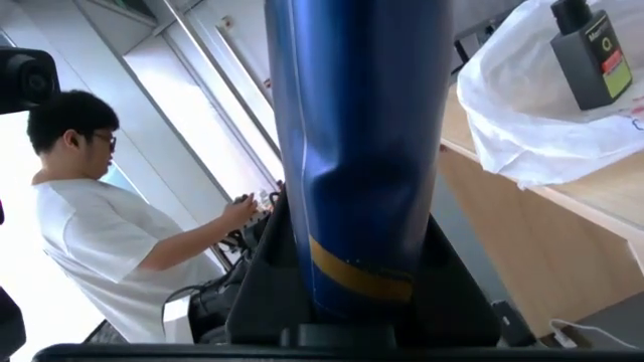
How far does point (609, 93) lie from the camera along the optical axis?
0.39m

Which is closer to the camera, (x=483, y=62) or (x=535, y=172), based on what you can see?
(x=535, y=172)

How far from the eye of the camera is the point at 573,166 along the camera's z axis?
12.48 inches

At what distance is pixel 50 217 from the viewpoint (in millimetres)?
912

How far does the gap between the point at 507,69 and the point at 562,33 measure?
0.225 feet

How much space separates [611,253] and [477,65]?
3.346ft

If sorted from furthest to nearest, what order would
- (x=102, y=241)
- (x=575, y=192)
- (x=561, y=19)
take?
(x=102, y=241) → (x=561, y=19) → (x=575, y=192)

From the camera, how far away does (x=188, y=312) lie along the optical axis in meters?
0.57

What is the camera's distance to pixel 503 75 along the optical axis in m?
0.44

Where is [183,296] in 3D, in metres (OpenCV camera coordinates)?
(-0.244, 0.208, 0.590)

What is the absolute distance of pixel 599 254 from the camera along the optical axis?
3.411 ft

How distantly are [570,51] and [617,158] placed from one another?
0.583 ft

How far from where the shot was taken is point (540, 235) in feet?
3.32

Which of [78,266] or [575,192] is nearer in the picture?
[575,192]

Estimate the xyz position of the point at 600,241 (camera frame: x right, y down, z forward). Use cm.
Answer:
(89.4, 19.4, 102.8)

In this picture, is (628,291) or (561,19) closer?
(561,19)

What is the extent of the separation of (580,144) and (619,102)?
0.405 ft

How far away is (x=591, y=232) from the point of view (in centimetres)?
101.8

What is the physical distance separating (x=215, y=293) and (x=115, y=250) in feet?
1.73

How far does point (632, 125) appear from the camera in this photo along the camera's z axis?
301mm

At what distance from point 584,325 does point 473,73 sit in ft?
3.56

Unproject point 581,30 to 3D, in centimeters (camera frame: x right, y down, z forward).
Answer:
(30.4, -17.5, 37.6)

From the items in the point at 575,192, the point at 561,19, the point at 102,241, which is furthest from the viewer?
the point at 102,241
